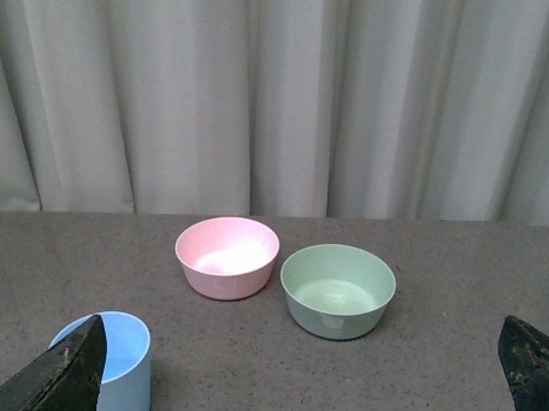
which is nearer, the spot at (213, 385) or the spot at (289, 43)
The spot at (213, 385).
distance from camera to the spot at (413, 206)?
74.8cm.
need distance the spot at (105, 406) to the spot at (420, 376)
28.1cm.
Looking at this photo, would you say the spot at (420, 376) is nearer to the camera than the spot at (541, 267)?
Yes.
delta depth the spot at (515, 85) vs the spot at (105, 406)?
27.6cm.
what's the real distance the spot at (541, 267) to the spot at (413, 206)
20.0cm.
